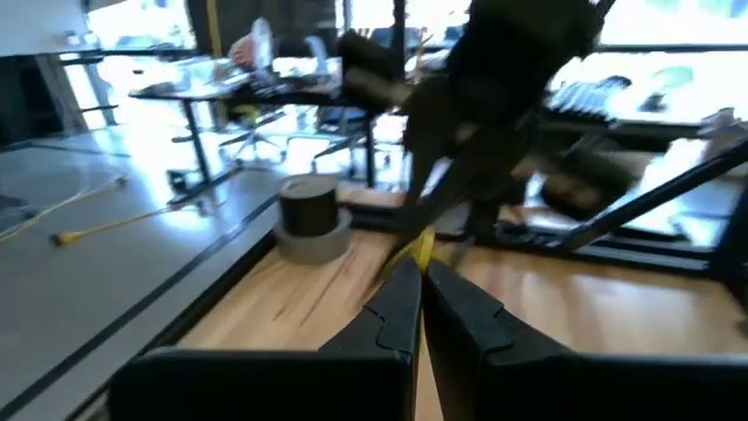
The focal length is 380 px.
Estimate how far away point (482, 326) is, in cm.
6.5
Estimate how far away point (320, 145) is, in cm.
363.0
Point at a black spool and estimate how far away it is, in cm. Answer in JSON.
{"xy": [307, 191], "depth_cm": 64.5}
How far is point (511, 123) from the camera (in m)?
0.218
